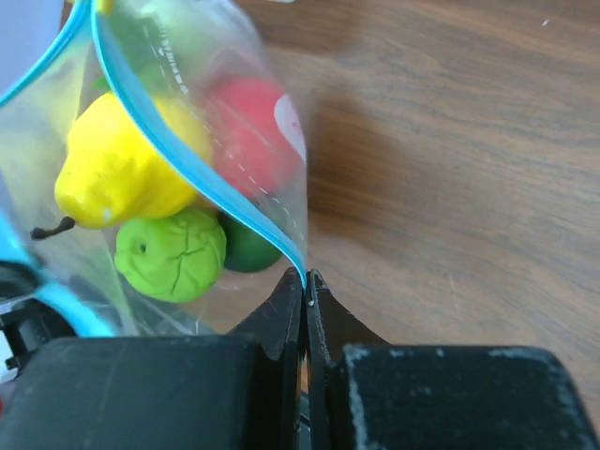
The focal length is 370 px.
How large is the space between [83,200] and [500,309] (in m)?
0.341

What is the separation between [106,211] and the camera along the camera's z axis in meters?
0.151

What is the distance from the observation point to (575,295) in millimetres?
313

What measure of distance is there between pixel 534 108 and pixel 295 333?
32.9 cm

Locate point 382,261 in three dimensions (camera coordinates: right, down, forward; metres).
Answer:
(0.078, 0.031, 0.383)

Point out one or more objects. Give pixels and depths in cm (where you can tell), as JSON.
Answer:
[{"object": "yellow pear", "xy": [122, 168], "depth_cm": 15.5}, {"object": "zipper", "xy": [201, 173]}]

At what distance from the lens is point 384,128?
37.0cm

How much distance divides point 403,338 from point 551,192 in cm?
19.4

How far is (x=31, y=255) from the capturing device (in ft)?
0.442

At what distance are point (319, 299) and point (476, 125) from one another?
0.973 feet

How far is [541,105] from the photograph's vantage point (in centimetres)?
31.1

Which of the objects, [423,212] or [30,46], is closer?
[423,212]

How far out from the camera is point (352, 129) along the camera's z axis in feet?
1.261

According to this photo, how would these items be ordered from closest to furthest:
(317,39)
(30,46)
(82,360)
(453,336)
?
(82,360) < (453,336) < (317,39) < (30,46)

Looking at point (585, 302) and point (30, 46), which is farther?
point (30, 46)

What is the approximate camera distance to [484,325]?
0.346 metres

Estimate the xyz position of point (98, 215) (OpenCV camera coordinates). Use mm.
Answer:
(-85, -6, 149)

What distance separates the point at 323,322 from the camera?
9.0 cm
